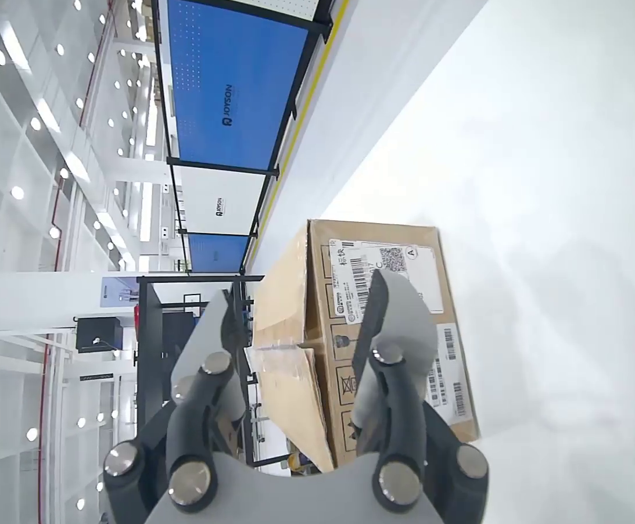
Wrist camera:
The point at <179, 104> is how far from the camera? No need to be exact. about 75 in
Calculate the distance from the white barcode label at <411, 261> to the point at <344, 244>. No need to be exact. about 3 in
Tell me how far into the scene the white barcode label at <411, 261> sits, measured from the camera. No need to be exact. about 12 in
